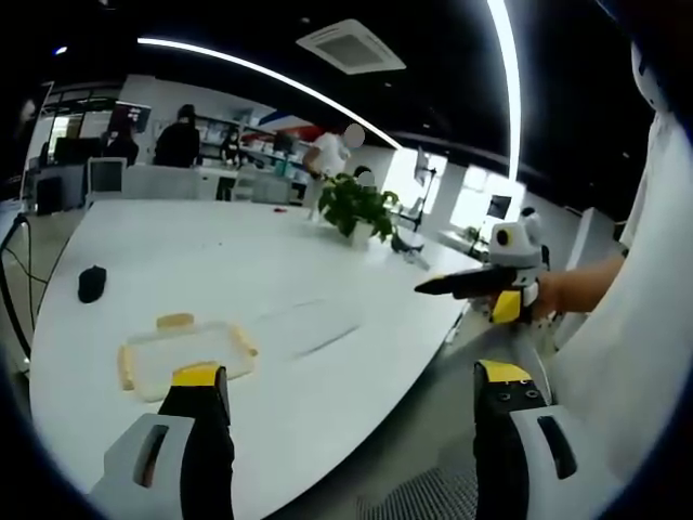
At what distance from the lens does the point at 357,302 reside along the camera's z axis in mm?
533

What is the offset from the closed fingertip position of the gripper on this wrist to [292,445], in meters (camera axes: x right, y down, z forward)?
(-0.060, 0.144, 0.055)

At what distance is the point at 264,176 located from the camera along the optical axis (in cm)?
257.6

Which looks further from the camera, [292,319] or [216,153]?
[216,153]

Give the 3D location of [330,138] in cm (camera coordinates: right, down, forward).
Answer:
(-18.4, -106.9, 178.6)

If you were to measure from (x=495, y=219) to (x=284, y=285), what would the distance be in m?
3.376

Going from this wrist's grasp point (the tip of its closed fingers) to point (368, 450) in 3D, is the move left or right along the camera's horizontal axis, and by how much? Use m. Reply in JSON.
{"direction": "right", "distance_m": 0.022}

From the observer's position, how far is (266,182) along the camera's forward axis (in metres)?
2.595

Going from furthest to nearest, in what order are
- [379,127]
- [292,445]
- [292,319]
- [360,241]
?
[379,127]
[360,241]
[292,319]
[292,445]

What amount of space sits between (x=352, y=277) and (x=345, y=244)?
0.339 metres

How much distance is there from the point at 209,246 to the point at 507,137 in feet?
15.570

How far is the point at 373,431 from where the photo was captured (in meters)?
0.226

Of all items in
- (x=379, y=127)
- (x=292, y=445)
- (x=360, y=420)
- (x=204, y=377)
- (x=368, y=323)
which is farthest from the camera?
(x=379, y=127)

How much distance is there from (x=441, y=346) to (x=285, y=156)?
4.417 m

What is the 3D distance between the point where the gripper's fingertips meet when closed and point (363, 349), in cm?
27.4

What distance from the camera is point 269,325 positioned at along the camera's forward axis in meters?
0.357

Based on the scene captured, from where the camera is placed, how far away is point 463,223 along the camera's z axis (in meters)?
4.876

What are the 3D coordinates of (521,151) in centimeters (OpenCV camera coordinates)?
(337.8, -220.2, 325.5)

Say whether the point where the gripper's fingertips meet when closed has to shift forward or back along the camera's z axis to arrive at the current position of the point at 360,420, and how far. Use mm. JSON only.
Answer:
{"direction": "forward", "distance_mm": 112}

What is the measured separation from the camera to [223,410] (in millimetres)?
67

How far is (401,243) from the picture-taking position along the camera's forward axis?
3.687ft

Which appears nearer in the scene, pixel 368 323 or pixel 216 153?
pixel 368 323

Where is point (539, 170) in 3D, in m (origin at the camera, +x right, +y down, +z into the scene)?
(4.068, -1.970, 3.431)

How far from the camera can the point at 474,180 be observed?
4804 mm

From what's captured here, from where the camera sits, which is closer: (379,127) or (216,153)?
(216,153)

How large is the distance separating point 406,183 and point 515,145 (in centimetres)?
310.1

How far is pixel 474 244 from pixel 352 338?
325.0cm
